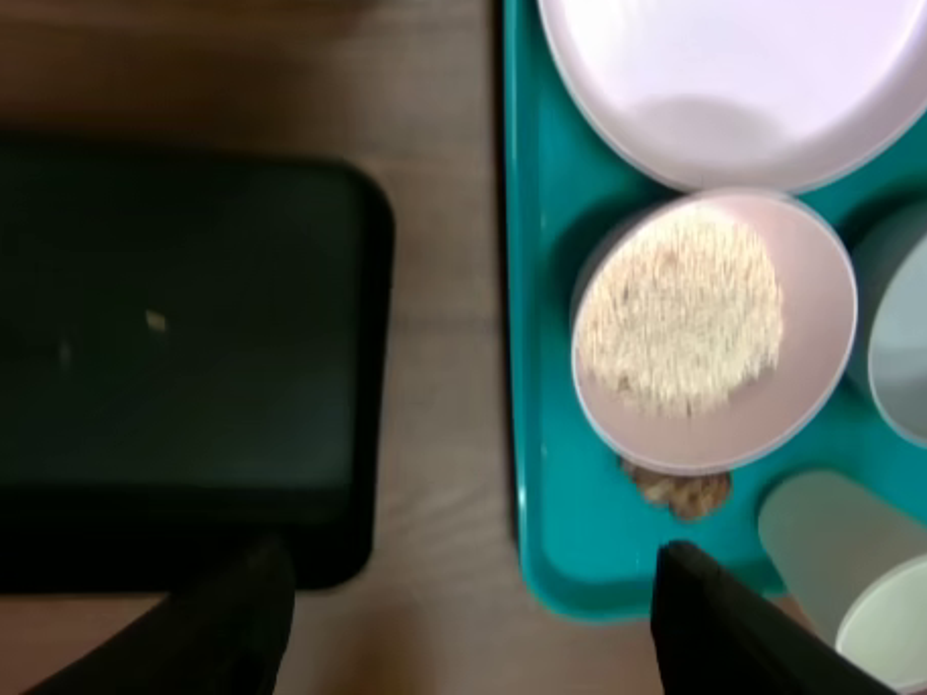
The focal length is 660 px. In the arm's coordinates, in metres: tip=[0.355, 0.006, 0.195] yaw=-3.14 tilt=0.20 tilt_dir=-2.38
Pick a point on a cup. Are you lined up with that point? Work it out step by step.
Cup: pixel (895, 592)
Where the gripper would land: (404, 264)
Error right in the image ≈ 0.201 m
Error up in the image ≈ -0.129 m
Image right, in the arm's axes = (cos(yaw), sin(yaw)) = (cos(-3.14), sin(-3.14)) = (-1.000, -0.002)
Image up, in the arm's axes = (-sin(yaw), cos(yaw)) = (0.002, -1.000)
Move = error right × image right + error up × image up = 0.201 × (-1.000, -0.002) + (-0.129) × (0.002, -1.000) = (-0.201, 0.129) m
New position = tip + move = (0.355, 0.006) + (-0.201, 0.129) = (0.154, 0.135) m
Length of the move = √((-0.201)² + 0.129²) = 0.239 m
Lined up (within 0.02 m)? 0.239 ≥ 0.02, so no
